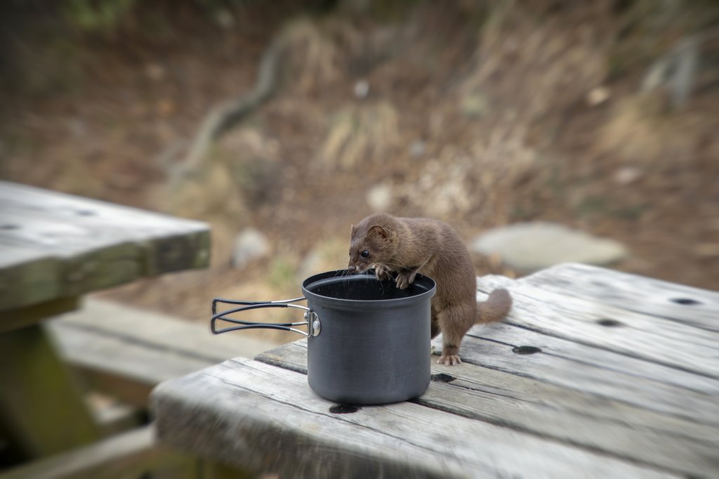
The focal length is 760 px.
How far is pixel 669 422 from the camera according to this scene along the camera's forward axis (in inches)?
57.5

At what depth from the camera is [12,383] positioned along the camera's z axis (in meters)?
2.75

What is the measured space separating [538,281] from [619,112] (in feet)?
10.4

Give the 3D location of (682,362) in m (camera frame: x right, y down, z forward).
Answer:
(0.76, 0.29, 1.80)

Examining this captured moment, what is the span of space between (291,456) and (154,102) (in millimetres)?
6864

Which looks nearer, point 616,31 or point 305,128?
point 616,31

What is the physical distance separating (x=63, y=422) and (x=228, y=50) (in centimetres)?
587

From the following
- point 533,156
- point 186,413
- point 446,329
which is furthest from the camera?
point 533,156

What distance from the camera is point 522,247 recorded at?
4.75 metres

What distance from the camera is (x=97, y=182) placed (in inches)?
272

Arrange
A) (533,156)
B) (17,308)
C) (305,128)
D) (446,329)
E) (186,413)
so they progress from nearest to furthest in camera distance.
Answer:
(186,413) < (446,329) < (17,308) < (533,156) < (305,128)

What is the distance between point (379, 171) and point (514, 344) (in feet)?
14.0

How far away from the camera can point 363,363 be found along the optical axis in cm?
146

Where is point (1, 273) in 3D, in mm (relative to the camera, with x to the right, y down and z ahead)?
(-937, 89, 1994)

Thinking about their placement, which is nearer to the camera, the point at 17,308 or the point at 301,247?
the point at 17,308

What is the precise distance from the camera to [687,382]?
168 centimetres

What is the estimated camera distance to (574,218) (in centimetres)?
490

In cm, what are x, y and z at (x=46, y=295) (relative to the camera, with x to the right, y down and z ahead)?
(-88, 16, 214)

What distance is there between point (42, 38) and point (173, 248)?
6621mm

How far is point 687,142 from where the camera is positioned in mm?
4812

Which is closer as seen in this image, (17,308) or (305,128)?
(17,308)

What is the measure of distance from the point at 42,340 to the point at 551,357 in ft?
6.11

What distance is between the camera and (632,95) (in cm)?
525
